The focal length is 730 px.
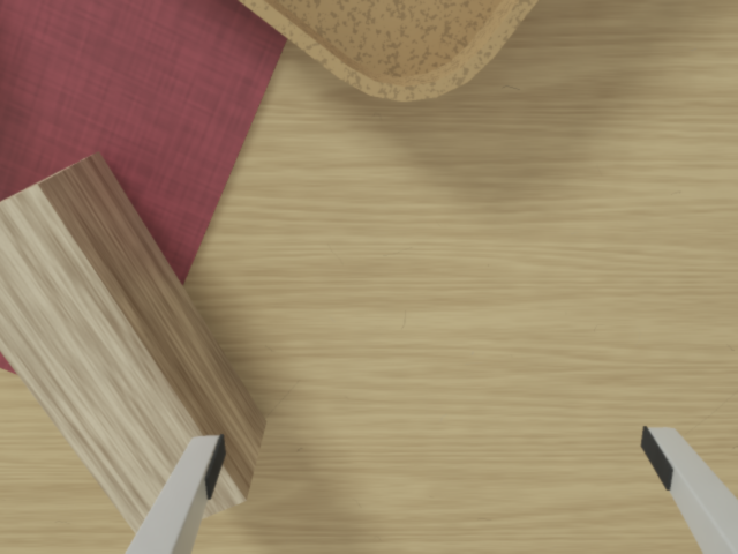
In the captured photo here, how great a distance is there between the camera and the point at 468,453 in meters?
0.319

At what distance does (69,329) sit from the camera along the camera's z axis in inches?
9.45

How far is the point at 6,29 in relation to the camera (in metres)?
0.258

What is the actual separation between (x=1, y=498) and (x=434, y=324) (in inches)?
8.18

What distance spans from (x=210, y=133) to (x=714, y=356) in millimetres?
222

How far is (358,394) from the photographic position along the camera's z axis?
0.310m

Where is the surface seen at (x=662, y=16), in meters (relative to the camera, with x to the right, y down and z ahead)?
(0.104, -0.092, 0.256)

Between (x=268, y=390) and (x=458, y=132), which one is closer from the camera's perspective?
(x=458, y=132)

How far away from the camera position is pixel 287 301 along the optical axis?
295mm

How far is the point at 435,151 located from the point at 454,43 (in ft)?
0.130

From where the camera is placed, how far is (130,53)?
0.855ft

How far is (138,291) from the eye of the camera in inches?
10.03

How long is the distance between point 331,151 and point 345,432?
122mm

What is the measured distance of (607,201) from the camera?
280 mm

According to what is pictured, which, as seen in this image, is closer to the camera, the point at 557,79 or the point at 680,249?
the point at 557,79

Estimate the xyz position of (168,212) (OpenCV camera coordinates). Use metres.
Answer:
(-0.076, -0.024, 0.281)
